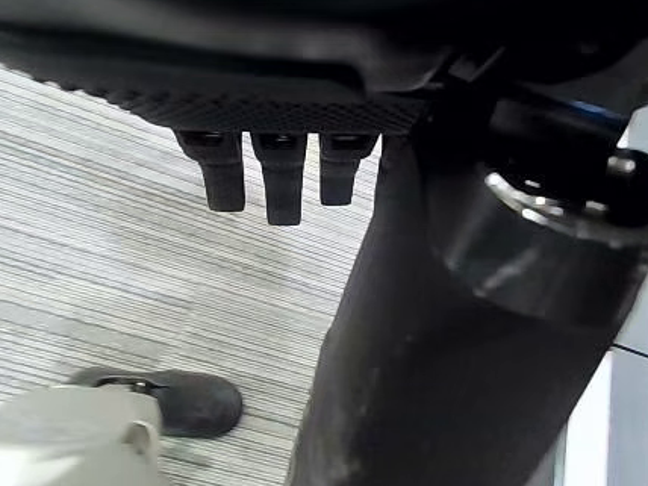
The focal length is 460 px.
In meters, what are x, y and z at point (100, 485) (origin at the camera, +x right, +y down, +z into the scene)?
(-0.089, 0.096, 0.190)

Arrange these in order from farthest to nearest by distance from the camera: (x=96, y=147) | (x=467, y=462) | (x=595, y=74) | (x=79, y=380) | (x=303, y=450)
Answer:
(x=96, y=147)
(x=79, y=380)
(x=303, y=450)
(x=467, y=462)
(x=595, y=74)

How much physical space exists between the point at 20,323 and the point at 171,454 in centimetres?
22.2

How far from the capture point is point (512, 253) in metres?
0.07

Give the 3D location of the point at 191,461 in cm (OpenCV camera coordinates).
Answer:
(-15.0, 24.7, 54.0)

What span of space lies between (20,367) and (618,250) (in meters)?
0.59

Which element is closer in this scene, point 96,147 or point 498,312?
point 498,312

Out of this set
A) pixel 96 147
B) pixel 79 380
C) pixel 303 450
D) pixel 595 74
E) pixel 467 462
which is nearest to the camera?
pixel 595 74

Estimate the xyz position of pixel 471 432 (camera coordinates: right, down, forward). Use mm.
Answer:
(26, 33, 83)

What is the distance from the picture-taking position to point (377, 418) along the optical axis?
0.09 metres

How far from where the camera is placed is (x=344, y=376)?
0.316ft

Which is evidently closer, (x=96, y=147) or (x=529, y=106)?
(x=529, y=106)

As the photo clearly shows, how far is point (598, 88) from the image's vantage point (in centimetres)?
6.4

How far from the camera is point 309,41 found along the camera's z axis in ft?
0.19

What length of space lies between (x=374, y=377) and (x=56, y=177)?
1.875 feet

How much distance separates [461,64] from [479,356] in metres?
0.04

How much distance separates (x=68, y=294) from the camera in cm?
53.0

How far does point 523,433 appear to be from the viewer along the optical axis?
8.2 cm

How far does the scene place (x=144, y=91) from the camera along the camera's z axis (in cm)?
7.1

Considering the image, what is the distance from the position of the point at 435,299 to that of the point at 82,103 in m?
0.61

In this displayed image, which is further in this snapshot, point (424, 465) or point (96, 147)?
point (96, 147)

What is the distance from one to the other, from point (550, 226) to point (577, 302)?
12 millimetres

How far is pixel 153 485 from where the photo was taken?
20.8cm
